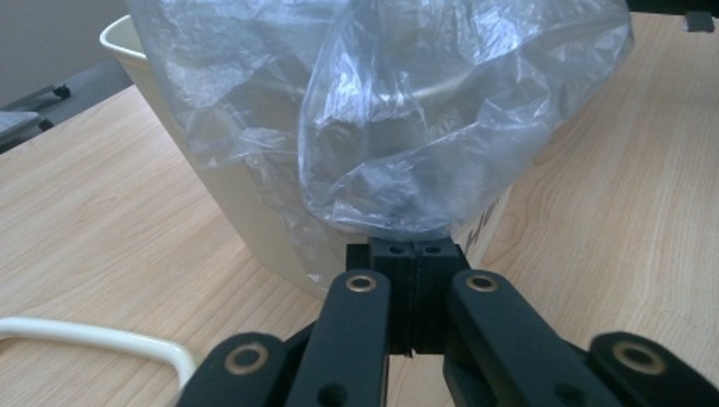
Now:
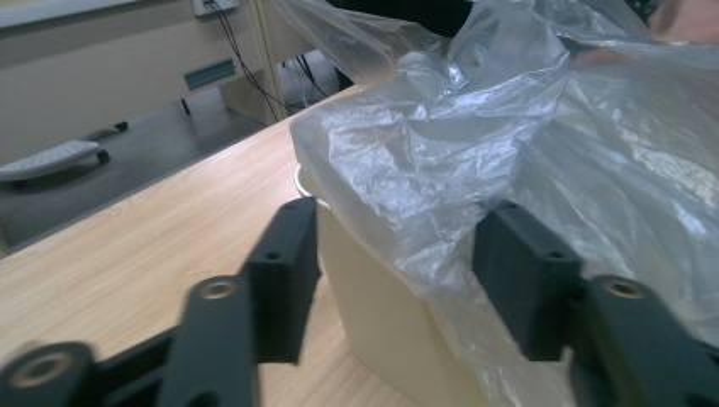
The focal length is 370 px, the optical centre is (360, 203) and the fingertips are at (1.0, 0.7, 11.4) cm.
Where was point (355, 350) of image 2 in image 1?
[254, 250]
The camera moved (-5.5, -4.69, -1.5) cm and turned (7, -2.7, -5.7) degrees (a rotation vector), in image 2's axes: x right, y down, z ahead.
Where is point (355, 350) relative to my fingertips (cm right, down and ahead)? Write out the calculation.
In image 1: (254, 250)
Lens distortion: small
Corrected for the turn = (254, 250) rotated by (-7, 2.7, 5.7) degrees = (264, 286)
Disparity in x = 264 - 355 = -91 px
Pixels from centre = 264 - 360 = -96 px
Depth = (focal length * move right - pixels from centre * move ahead) / disparity = (370 * (-5.5) - (-96) * (-1.5)) / (-91) = (-2035 - 144) / (-91) = -2179 / (-91) = 23.9 cm
Right of the camera = (x - centre x) * depth / focal length = (355 - 360) * 23.9 / 370 = -0.3 cm
Down from the camera = (y - centre y) * depth / focal length = (350 - 203) * 23.9 / 370 = 9.5 cm
From the fingertips = (right, down, depth) - fingertips = (-0.3, 9.5, 23.9) - (1.0, 0.7, 11.4) = (-1.3, 8.8, 12.5) cm
Between the fingers? no
